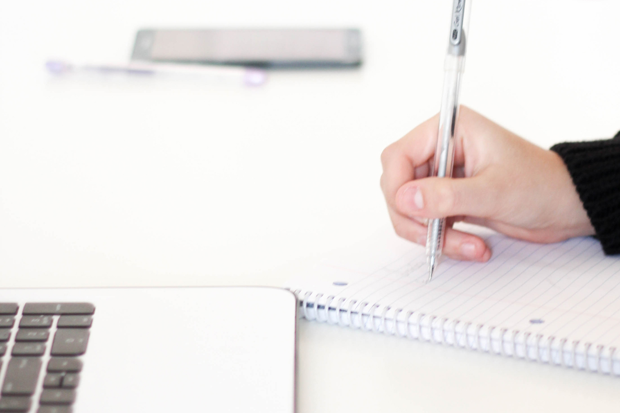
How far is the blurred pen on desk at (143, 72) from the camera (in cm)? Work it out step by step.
Edge pixels: (45, 65), (266, 78)
Physical size ≈ 15.5 cm
Size in pixels = √((266 - 45)² + (78 - 65)²) = 221 px
Focal length ≈ 1690 px
Distance from the camera = focal length · physical size / size in pixels = 1690 · 15.5 / 221 = 118.5 cm
